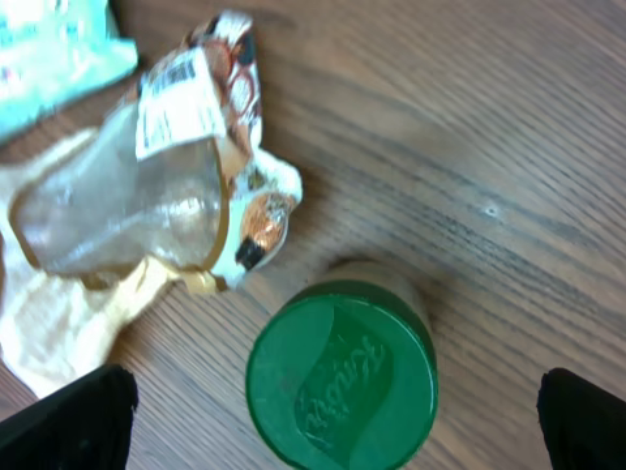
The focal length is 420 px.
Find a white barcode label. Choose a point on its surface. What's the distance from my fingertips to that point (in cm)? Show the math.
Where the fingertips would meet: pixel (344, 388), depth ~ 9.5 cm
White barcode label: pixel (180, 112), depth ~ 18.7 cm
Ahead = object depth - fingertip depth = 18.7 - 9.5 = 9.2 cm
Right of the fingertips ~ -7.3 cm
Down from the fingertips ~ -8.8 cm
Total distance = sqrt(ahead**2 + right**2 + down**2) = sqrt(9.2**2 + (-7.3)**2 + (-8.8)**2) = 14.7 cm
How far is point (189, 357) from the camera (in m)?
0.24
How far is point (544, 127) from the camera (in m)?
0.21
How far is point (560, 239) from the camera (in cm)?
21.0
